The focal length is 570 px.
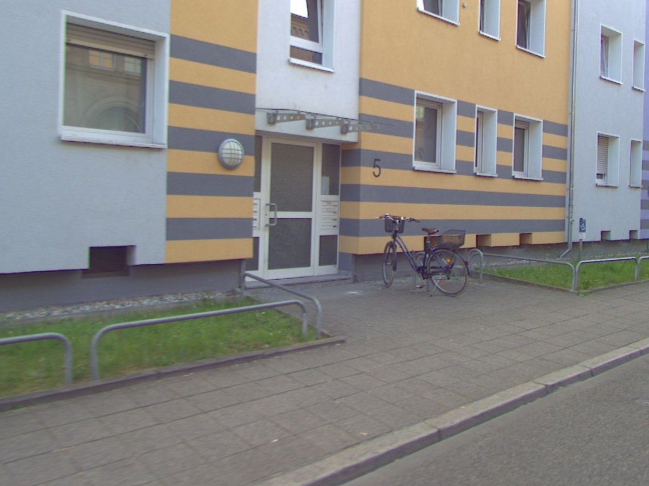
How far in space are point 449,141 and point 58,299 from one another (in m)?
7.55

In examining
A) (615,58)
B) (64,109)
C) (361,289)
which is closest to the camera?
(64,109)

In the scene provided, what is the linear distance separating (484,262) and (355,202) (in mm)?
3635

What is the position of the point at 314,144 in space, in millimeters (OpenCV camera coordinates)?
(-171, -1536, 9114)

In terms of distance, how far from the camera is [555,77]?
13281 millimetres

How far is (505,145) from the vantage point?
1202 cm

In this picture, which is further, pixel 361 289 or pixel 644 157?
pixel 644 157

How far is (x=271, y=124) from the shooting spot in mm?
8078

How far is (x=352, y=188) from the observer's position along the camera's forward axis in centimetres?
941

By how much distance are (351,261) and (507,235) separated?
14.7 feet

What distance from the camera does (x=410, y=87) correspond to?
987 centimetres

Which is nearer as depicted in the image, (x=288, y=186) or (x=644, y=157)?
(x=288, y=186)

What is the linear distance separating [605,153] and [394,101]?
880cm

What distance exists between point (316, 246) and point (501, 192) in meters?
4.85

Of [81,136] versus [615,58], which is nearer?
[81,136]

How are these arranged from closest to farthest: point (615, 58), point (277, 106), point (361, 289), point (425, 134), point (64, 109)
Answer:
point (64, 109) < point (277, 106) < point (361, 289) < point (425, 134) < point (615, 58)

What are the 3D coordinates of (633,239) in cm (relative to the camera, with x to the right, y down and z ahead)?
(905, -10, 1685)

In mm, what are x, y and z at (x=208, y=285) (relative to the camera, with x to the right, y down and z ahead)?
(-1564, 546, 7713)

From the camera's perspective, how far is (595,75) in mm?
14556

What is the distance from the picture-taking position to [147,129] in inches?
281

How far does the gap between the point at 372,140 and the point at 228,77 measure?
2860 millimetres

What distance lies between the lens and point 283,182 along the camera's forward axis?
28.8 ft

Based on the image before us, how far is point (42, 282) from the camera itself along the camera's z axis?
6.29 meters
